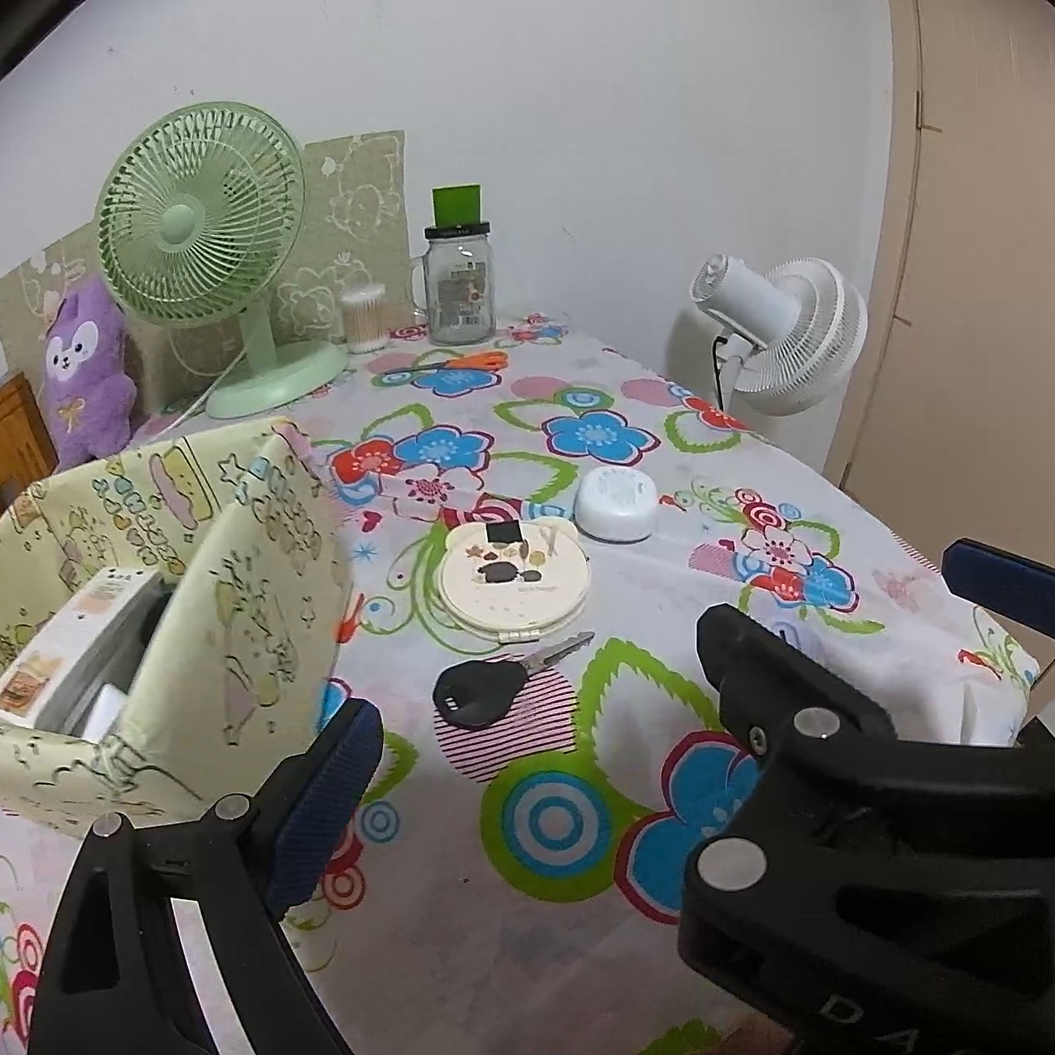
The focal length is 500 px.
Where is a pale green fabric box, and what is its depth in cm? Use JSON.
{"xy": [260, 585], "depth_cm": 13.7}
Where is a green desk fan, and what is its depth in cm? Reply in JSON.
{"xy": [204, 218], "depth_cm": 24.1}
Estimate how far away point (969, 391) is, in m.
0.774
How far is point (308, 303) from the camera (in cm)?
50.6
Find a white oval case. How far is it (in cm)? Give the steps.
Pixel: (614, 504)
Edges: (573, 499), (658, 510)
Size in pixels = sqrt((658 - 573)^2 + (510 - 499)^2) = 86 px
True size ≈ 4.5 cm
Distance = focal length * true size / size in pixels = 500 * 4.5 / 86 = 26.2 cm
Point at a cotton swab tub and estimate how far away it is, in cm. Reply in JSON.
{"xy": [362, 317], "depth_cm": 49.0}
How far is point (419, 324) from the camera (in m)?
0.587
